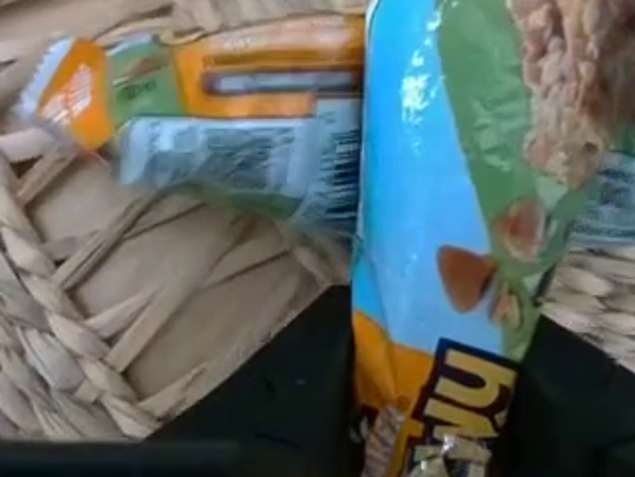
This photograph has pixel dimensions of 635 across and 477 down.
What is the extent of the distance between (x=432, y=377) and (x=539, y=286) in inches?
0.64

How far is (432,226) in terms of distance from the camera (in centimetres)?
7.2

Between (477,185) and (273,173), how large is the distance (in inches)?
1.31

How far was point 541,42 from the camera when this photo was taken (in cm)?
6.8

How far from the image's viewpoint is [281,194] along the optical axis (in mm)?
96

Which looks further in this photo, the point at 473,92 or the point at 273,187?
the point at 273,187

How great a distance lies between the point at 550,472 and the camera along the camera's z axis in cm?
6.5

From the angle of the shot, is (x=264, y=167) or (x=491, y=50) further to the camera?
(x=264, y=167)

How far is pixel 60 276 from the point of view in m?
0.108

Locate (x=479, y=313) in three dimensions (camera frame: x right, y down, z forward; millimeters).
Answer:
(19, 8, 74)

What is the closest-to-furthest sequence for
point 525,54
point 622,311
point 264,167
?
point 525,54
point 264,167
point 622,311

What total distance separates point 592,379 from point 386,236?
2.7 cm

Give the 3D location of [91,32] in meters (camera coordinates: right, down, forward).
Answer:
(-0.040, -0.037, 0.112)

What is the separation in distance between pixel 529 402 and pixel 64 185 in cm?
8.1

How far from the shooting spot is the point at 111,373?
10.8cm

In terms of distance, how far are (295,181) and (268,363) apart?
0.030 meters

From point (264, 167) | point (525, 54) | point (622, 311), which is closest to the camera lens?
point (525, 54)

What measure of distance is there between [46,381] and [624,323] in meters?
0.103

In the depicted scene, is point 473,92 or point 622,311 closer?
point 473,92

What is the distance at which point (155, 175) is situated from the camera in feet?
0.304

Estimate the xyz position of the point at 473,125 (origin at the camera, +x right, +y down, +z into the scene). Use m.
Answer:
(0.017, -0.013, 0.070)

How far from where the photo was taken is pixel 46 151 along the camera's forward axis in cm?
10.9

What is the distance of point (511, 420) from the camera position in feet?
0.250
